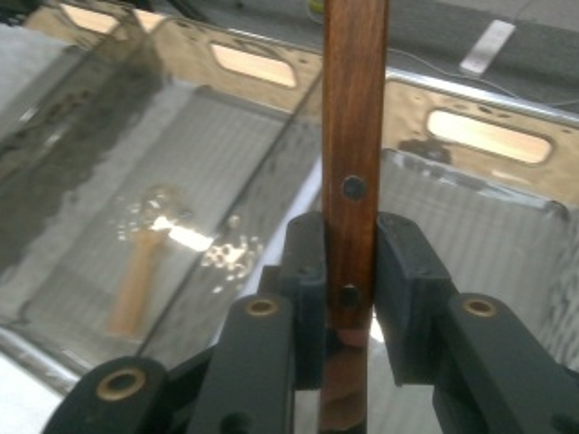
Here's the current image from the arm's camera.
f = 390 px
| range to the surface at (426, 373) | 3 inches |
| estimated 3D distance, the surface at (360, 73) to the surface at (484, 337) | 2 inches |
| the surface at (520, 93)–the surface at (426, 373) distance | 52 inches |
